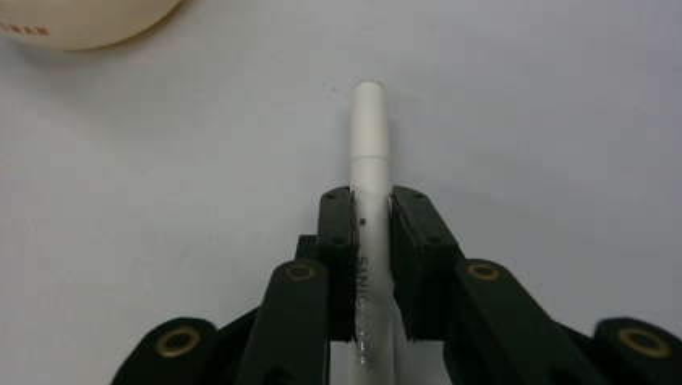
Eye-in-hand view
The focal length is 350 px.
please estimate depth for the white pen at pixel <370, 151>
[cm] 9.7
Compute the norm of the vector from the surface at <114, 131> to the surface at <600, 177>. [cm] 17.8
how far between the surface at <156, 99> and the surface at <666, 152>
[cm] 18.8
From where this photo was taken, how far away is the surface at <41, 215> (cm)? 12.7
camera to the surface at <209, 67> distance pls
[cm] 14.3
